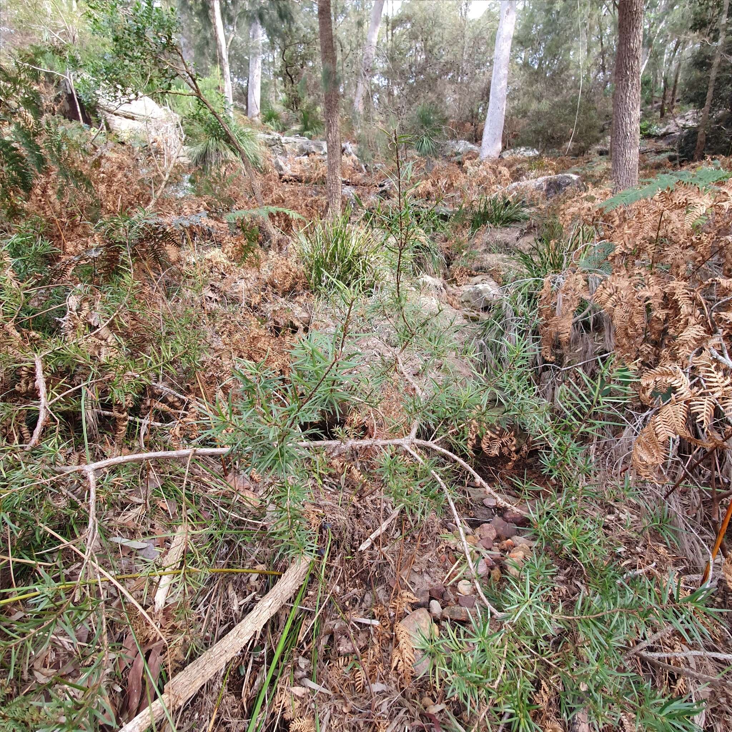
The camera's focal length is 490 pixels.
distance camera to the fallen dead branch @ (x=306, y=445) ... 1.26 metres
